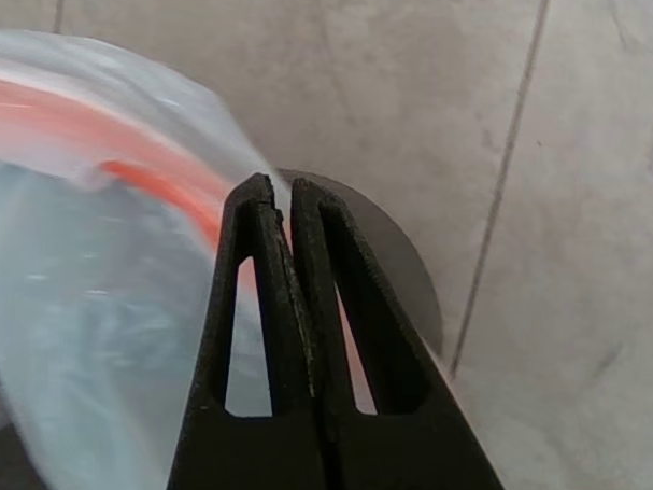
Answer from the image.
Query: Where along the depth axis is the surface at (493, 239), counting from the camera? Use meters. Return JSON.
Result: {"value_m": 0.399}
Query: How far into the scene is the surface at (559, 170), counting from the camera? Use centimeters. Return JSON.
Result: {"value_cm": 38.6}
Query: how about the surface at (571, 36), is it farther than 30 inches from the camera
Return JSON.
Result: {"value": false}
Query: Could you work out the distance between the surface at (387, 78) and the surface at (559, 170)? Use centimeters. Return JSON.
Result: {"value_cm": 10.7}
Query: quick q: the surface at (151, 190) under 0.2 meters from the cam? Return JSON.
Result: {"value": true}
